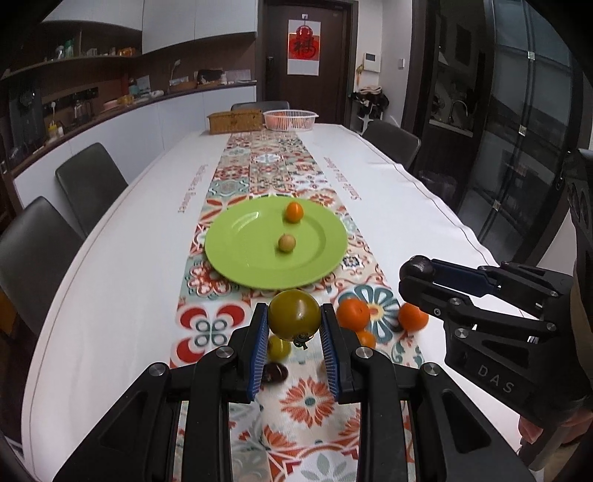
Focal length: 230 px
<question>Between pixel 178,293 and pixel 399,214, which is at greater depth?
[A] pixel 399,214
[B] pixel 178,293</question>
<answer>A</answer>
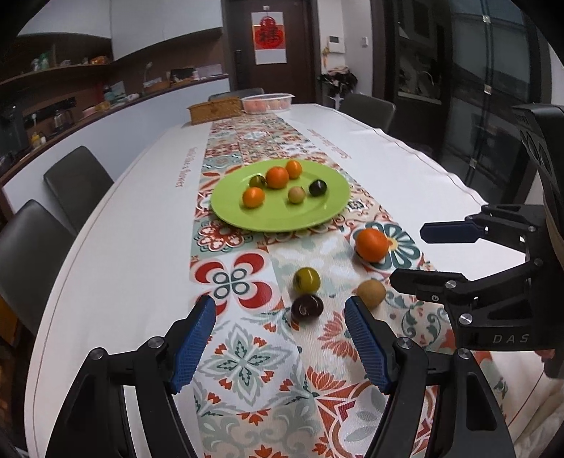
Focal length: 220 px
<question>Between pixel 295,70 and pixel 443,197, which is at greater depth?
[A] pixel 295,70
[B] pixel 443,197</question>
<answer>A</answer>
